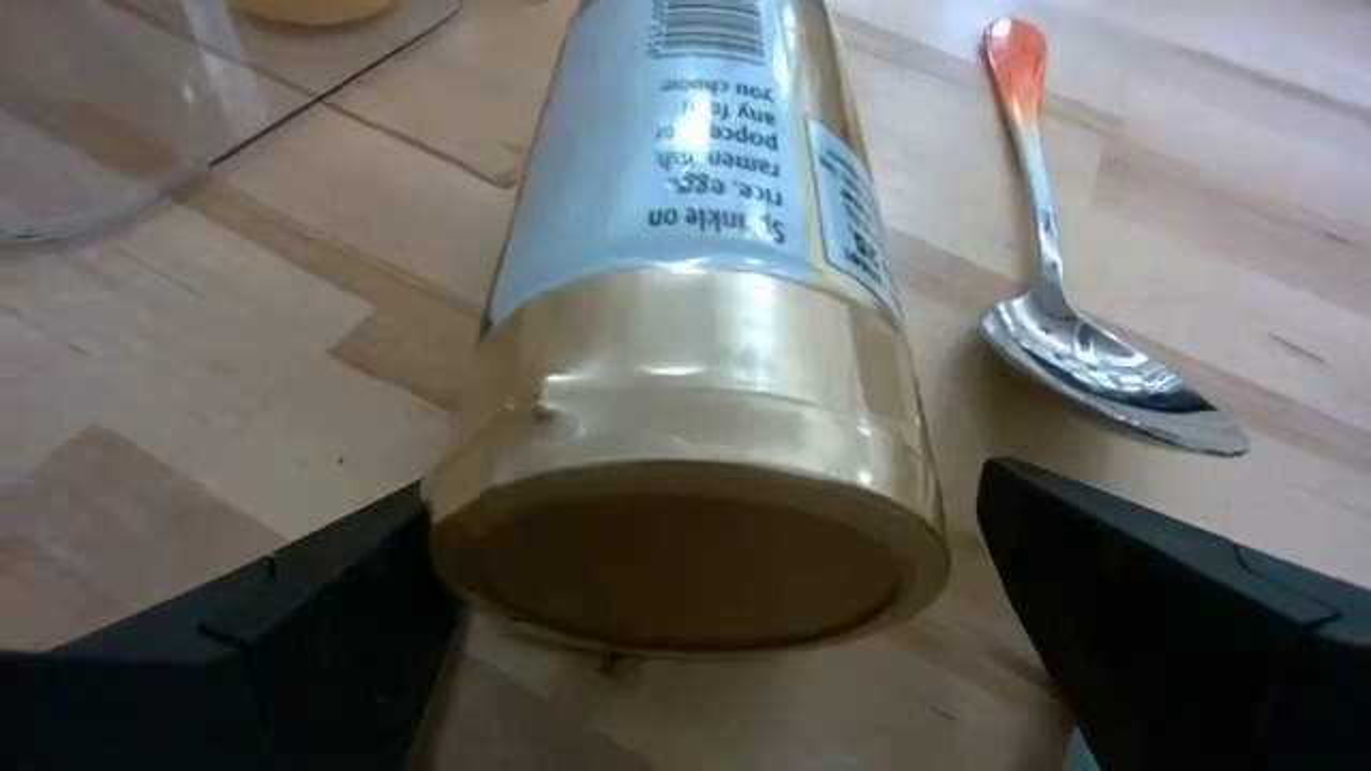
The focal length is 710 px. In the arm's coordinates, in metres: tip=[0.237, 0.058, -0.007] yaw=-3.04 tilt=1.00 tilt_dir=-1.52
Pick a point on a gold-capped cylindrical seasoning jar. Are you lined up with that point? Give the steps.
Gold-capped cylindrical seasoning jar: at (697, 322)
Going straight down, the gripper lands at: (749, 504)
Gap right in the picture ≈ -0.012 m
Gap up in the picture ≈ -0.002 m
Picture right, in the arm's axes = (cos(yaw), sin(yaw)) = (cos(-3.04), sin(-3.04)) = (-0.995, -0.101)
Picture up, in the arm's axes = (-sin(yaw), cos(yaw)) = (0.101, -0.995)
Move = gap right × picture right + gap up × picture up = -0.012 × (-0.995, -0.101) + (-0.002) × (0.101, -0.995) = (0.012, 0.003) m
Goal = tip + move = (0.237, 0.058) + (0.012, 0.003) = (0.249, 0.061) m
Length of the move = √(0.012² + 0.003²) = 0.012 m
Lined up (within 0.02 m)? 0.012 < 0.02, so yes
